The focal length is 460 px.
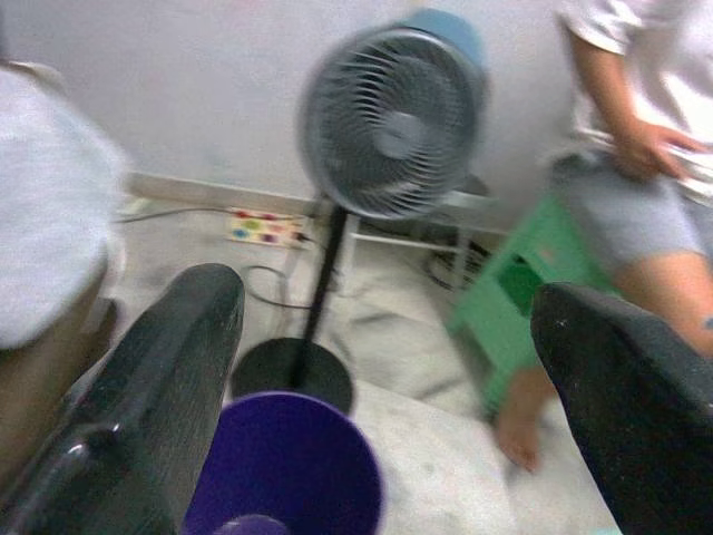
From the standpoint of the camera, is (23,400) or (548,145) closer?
(23,400)

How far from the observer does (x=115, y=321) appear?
1.857 feet

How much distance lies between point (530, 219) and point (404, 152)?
638 millimetres

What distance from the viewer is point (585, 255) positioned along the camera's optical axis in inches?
38.74

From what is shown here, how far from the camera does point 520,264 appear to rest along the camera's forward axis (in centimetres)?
116.5

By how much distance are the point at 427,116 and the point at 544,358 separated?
56.5 cm

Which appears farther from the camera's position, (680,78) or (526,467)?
(526,467)

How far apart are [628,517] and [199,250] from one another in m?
1.36

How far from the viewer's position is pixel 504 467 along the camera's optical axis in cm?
104.0

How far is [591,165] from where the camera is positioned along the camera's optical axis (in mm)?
922

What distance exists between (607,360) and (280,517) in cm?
85.8

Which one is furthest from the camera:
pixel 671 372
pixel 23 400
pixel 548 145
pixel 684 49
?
pixel 548 145

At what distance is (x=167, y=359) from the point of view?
63mm

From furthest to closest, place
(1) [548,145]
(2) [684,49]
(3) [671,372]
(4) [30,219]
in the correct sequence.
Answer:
(1) [548,145], (2) [684,49], (4) [30,219], (3) [671,372]

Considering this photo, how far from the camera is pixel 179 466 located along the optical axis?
0.225 feet

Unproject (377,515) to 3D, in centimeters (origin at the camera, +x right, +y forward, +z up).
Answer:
(2.1, 57.4, -31.0)

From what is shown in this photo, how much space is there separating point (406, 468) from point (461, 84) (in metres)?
0.76

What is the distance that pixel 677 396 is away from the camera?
0.197ft

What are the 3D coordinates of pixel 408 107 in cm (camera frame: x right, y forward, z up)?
(6.4, 60.2, 21.6)

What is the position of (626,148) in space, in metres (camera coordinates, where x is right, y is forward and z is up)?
(0.492, 0.832, 0.225)

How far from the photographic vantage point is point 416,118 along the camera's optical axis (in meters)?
0.61

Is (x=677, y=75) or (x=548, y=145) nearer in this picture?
(x=677, y=75)
